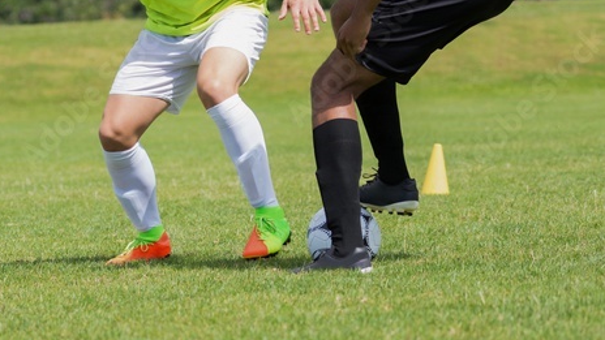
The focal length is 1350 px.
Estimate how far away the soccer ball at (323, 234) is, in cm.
711.3
